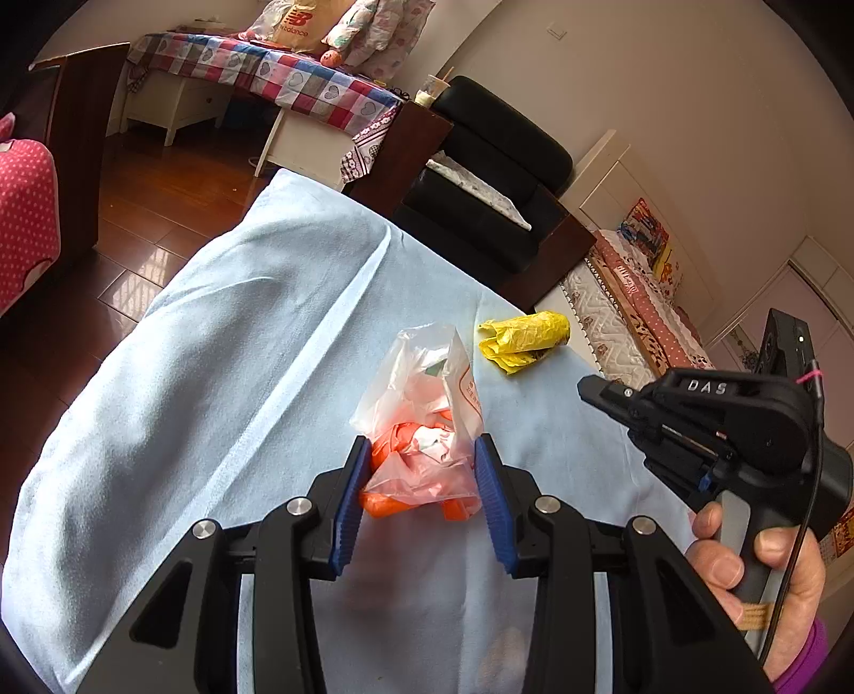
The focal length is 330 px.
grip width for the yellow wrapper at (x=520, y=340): 3.7 centimeters.
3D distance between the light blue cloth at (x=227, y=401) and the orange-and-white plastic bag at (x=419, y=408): 7.3 centimeters.
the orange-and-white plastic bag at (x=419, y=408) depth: 11.3 centimeters.
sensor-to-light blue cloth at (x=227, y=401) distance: 10.8 centimeters.
